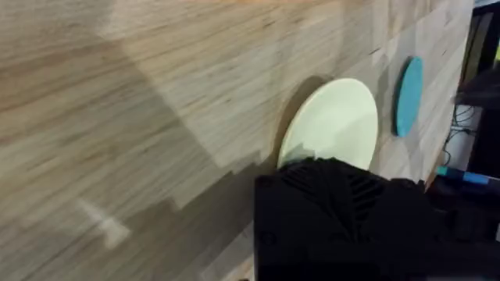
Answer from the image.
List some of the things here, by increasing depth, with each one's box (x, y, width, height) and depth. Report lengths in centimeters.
1. cream plate: [278, 79, 100, 90]; 18.5 cm
2. teal round coaster: [395, 57, 28, 80]; 40.7 cm

